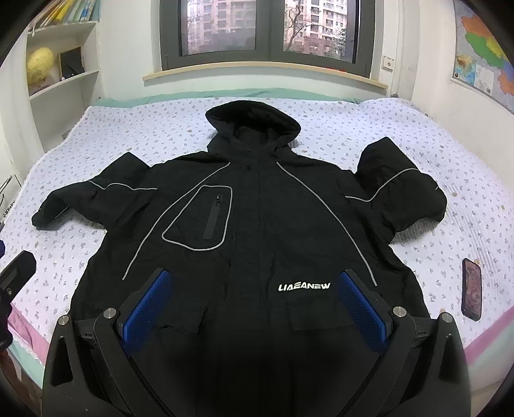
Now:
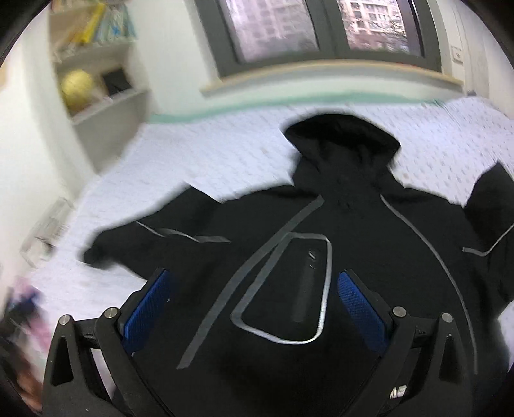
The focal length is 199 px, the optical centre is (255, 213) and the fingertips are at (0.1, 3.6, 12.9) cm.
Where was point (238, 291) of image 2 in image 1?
[163, 220]
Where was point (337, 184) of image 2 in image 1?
[243, 154]
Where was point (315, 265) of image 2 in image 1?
[220, 203]
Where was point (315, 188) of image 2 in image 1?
[226, 156]
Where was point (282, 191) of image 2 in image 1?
[199, 157]
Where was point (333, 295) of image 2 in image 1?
[233, 222]
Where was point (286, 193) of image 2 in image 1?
[202, 159]
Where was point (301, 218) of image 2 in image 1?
[212, 175]
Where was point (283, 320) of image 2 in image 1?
[196, 236]
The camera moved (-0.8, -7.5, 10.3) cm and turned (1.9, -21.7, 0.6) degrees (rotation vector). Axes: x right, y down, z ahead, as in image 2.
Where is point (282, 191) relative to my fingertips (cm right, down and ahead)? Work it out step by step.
Same point in image 1: (199, 157)
Lens distortion: too large to triangulate
Depth by eye ≈ 36.4 cm
Right of the camera = (x − centre x) × depth ÷ focal length = (282 − 255) × 36.4 ÷ 199 = 4.9 cm
Down from the camera = (y − centre y) × depth ÷ focal length = (191 − 213) × 36.4 ÷ 199 = -4.0 cm
From the fingertips = (right, down, depth) − fingertips = (4.9, -4.0, 36.4) − (0.1, 3.6, 12.9) = (4.8, -7.6, 23.5) cm
Between the fingers? no
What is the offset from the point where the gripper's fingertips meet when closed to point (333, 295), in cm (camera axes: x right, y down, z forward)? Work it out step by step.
Same point in image 1: (233, 222)
Lens distortion: too large to triangulate
Depth by eye ≈ 20.5 cm
Right of the camera ≈ 9.1 cm
Down from the camera ≈ 9.6 cm
From the fingertips = (right, down, depth) − fingertips = (9.1, 9.6, 20.5) − (0.1, 3.6, 12.9) = (9.0, 6.0, 7.6) cm
Between the fingers? no
